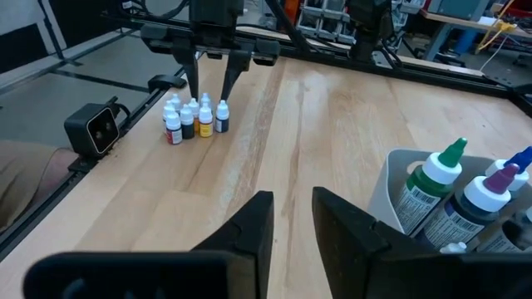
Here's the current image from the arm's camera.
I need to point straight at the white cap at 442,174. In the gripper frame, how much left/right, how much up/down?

right: 13.8 cm; down: 4.3 cm

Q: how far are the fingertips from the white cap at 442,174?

18.2 cm

